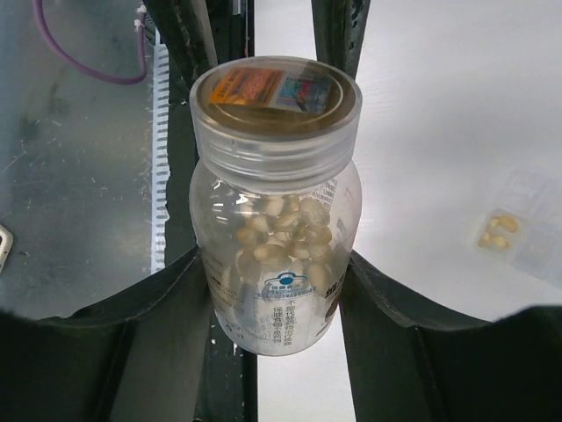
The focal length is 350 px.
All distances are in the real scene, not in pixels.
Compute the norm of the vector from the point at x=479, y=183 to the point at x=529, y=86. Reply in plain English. From the point at x=479, y=183 to the point at x=529, y=86 it is 9.2 cm.
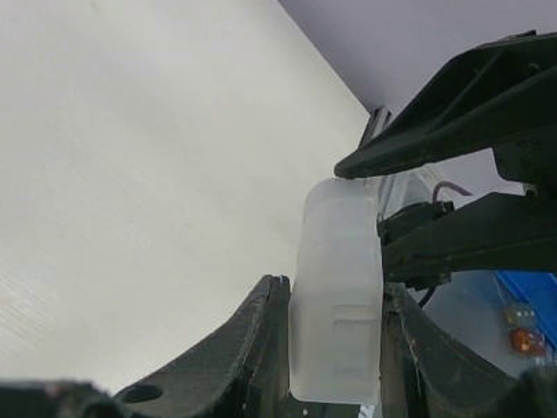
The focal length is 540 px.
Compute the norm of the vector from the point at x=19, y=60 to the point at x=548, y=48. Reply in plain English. From the point at x=19, y=60 to the point at x=548, y=48 it is 40.5 cm.
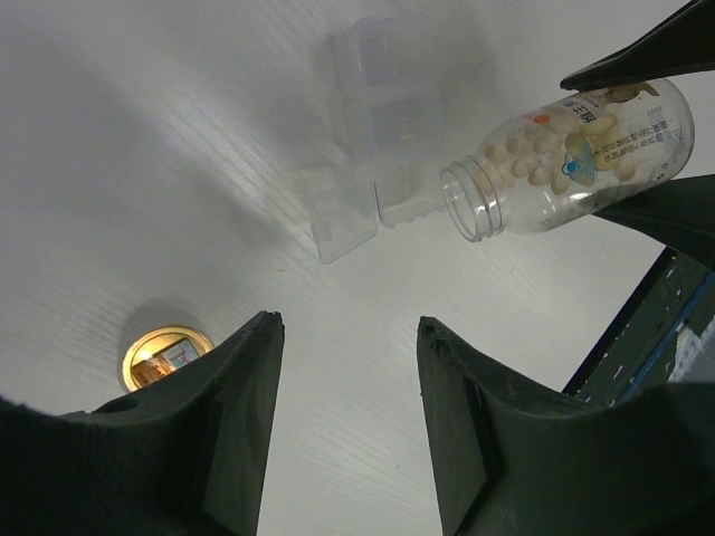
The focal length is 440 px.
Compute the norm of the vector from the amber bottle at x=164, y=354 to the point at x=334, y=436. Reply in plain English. From the amber bottle at x=164, y=354 to the point at x=334, y=436 it is 11.2 cm.
